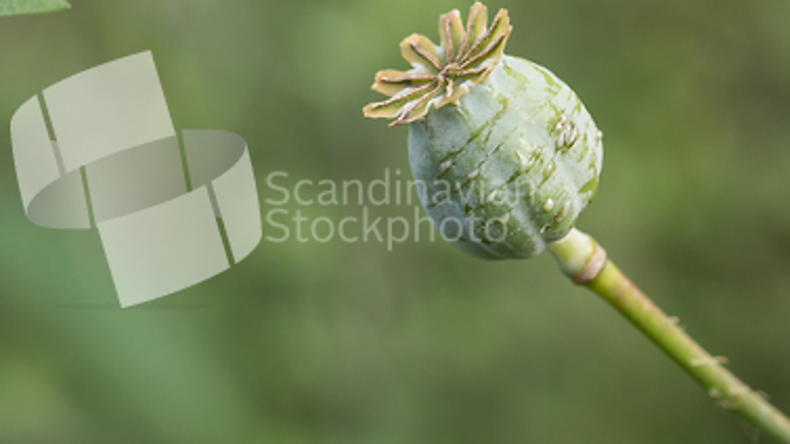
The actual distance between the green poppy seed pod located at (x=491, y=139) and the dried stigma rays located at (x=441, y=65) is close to 17 millimeters.
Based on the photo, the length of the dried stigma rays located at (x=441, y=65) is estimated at 32 millimeters.
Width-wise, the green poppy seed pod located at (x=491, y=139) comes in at 34 millimeters.
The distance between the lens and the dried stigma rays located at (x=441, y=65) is 258 millimeters.
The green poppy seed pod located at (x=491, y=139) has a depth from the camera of 254 millimeters.
